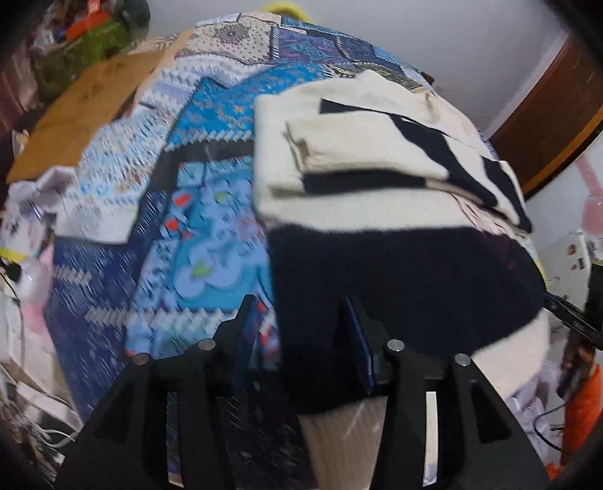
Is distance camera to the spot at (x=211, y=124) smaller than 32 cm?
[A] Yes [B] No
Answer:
A
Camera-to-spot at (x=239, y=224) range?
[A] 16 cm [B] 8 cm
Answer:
A
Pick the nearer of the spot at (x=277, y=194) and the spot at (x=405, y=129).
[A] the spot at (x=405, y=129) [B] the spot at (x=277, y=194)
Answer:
B
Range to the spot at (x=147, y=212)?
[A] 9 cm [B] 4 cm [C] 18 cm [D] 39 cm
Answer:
C
